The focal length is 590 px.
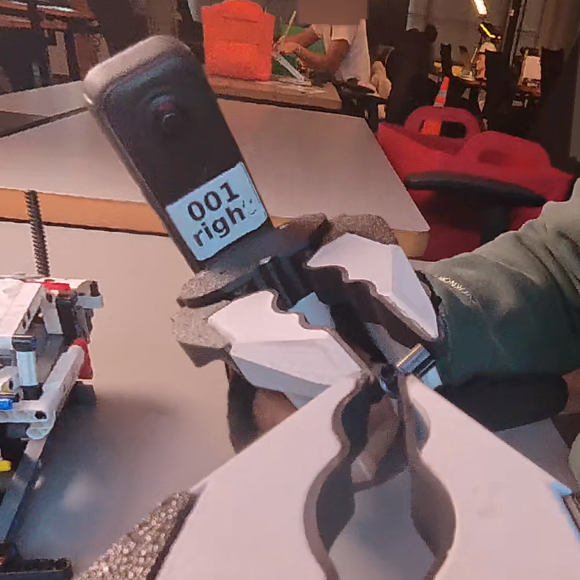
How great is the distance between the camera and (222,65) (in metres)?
3.236

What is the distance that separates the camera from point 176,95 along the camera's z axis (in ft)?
0.868

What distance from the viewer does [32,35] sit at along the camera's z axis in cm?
434.0

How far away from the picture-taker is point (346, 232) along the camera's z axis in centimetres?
25.6

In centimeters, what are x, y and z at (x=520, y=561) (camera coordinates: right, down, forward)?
(3.2, 3.8, 7.3)

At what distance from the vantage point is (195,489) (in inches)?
3.86

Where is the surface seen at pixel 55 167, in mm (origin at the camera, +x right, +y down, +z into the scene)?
(-279, -133, 851)

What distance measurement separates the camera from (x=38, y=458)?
0.318 meters

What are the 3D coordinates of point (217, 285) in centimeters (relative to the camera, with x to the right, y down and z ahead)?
(-2.8, 0.1, 25.8)

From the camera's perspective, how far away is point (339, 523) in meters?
0.100

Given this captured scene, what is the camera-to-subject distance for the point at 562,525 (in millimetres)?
78

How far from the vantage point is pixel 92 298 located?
1.297 feet
